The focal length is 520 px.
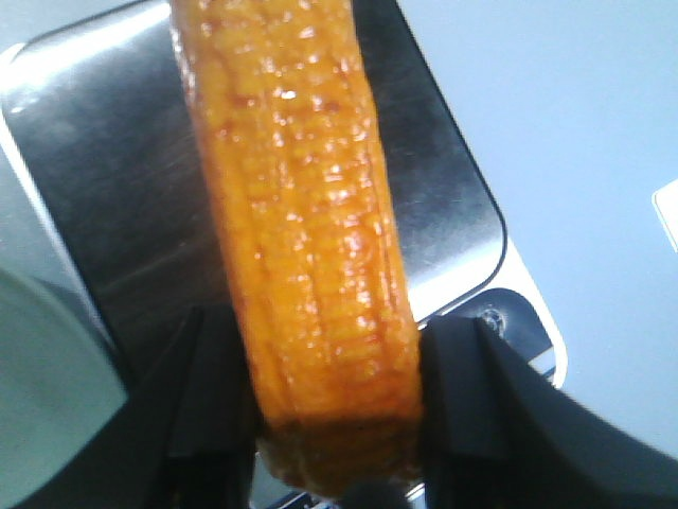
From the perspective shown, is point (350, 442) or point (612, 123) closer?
point (350, 442)

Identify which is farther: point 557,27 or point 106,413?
point 557,27

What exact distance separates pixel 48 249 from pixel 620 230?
244 mm

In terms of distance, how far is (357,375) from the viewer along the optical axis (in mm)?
92

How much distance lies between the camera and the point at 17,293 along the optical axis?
0.544 feet

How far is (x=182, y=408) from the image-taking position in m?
0.083

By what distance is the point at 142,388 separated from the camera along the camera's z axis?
86 mm

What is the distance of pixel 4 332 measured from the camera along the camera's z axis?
0.176 m

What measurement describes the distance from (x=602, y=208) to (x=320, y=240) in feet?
0.652

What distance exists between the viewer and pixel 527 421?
7.9 cm

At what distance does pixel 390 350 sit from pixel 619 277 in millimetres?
192

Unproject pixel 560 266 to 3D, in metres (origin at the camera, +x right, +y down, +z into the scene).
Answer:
(0.100, 0.016, 0.237)

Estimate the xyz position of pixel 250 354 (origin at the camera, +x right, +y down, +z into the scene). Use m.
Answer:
(-0.016, 0.022, 0.093)

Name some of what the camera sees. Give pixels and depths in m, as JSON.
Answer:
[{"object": "corn", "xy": [303, 211], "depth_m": 0.091}, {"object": "scale pan", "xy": [117, 180], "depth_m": 0.162}]

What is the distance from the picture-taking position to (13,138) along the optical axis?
15.7 centimetres

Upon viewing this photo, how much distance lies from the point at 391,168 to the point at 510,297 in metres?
0.071

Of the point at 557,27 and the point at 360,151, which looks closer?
the point at 360,151

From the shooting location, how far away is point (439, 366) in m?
0.096
